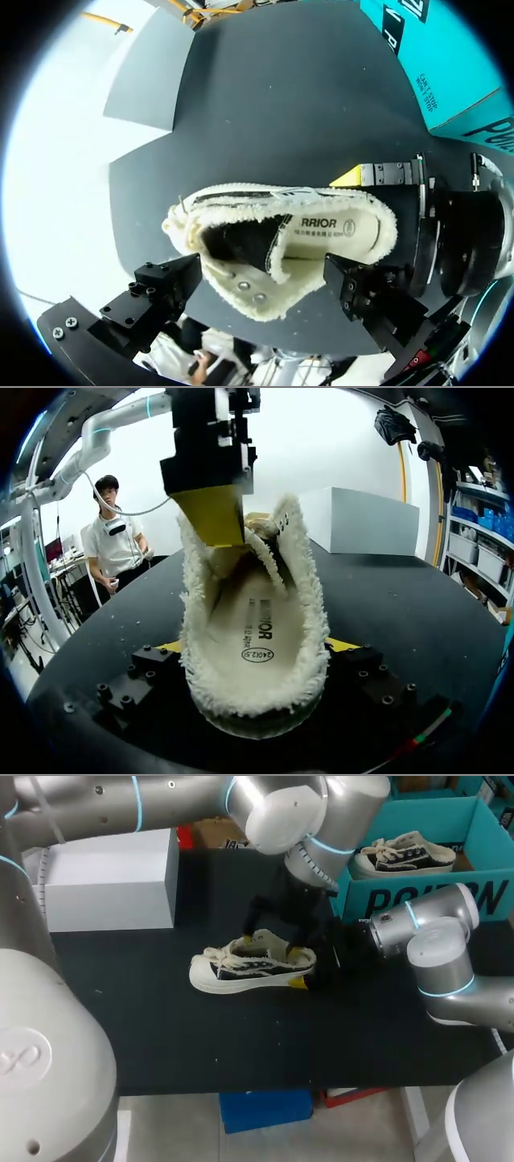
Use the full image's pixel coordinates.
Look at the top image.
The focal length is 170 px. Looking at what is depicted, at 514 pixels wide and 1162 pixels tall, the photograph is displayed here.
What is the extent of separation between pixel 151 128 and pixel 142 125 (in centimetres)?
2.2

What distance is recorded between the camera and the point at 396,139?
0.141m

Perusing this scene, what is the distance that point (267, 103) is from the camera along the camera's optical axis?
0.194 m

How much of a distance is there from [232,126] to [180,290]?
0.202m

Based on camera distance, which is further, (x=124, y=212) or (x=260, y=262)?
(x=124, y=212)

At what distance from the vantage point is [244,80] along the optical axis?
0.203 m

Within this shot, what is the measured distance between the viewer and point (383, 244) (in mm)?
118

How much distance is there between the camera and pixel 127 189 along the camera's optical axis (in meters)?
0.332

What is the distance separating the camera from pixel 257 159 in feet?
0.671

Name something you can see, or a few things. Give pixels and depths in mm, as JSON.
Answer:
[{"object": "insole", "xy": [329, 233], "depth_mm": 157}]

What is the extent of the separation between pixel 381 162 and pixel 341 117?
6.7 centimetres

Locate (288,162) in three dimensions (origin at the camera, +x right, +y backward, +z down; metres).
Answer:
(0.031, -0.191, -0.041)

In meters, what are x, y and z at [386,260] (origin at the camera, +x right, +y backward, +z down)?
(0.150, -0.153, 0.075)

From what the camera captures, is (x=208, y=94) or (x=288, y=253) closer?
(x=288, y=253)

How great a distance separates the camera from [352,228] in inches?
5.80

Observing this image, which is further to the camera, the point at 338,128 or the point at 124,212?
the point at 124,212

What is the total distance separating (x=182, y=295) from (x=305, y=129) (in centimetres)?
19.3

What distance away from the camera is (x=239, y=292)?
122 mm
